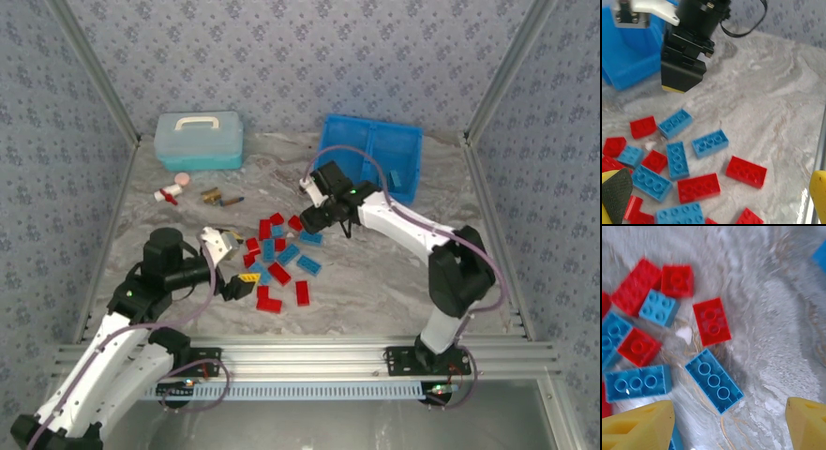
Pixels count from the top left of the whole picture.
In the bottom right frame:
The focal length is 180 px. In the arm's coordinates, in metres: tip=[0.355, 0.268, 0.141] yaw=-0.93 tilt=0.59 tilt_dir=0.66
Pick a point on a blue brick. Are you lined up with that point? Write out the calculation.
Blue brick: pixel (714, 380)
Where the gripper would land: (731, 385)
Gap right in the picture ≈ -0.018 m
Gap up in the picture ≈ 0.006 m
Picture right, in the arm's axes = (cos(yaw), sin(yaw)) = (cos(-0.93), sin(-0.93)) = (0.598, -0.802)
Picture up, in the arm's axes = (-sin(yaw), cos(yaw)) = (0.802, 0.598)
Move = gap right × picture right + gap up × picture up = -0.018 × (0.598, -0.802) + 0.006 × (0.802, 0.598) = (-0.006, 0.018) m
Goal = tip + move = (0.355, 0.268) + (-0.006, 0.018) = (0.349, 0.286) m
Distance to move = √((-0.006)² + 0.018²) = 0.019 m
Lined up (within 0.02 m)? 0.019 < 0.02, so yes
